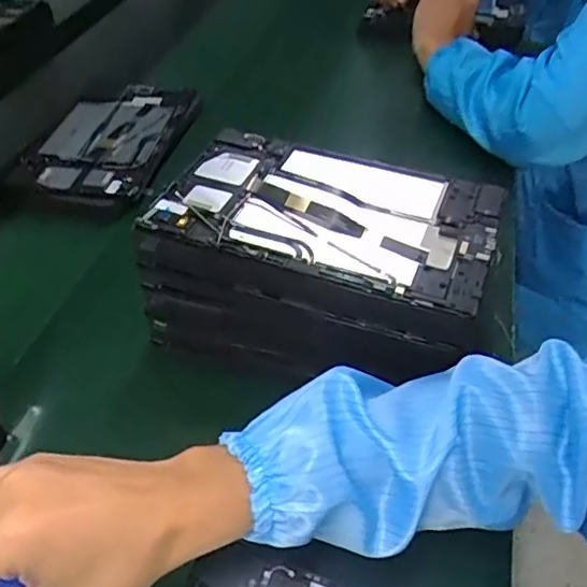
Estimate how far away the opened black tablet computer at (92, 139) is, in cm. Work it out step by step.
Opposite edges: (5, 184), (201, 98)
True size ≈ 25.5 cm
Apparent size = √((201 − 5)² + (184 − 98)²) = 214 px
Focal length ≈ 620 px
Distance = focal length × true size ÷ apparent size = 620 × 25.5 ÷ 214 = 73.9 cm
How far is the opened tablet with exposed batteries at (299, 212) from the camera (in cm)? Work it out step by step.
Opposite edges: (163, 190), (491, 261)
True size ≈ 25.1 cm
Apparent size = √((491 − 163)² + (261 − 190)²) = 336 px
Distance = focal length × true size ÷ apparent size = 620 × 25.1 ÷ 336 = 46.3 cm
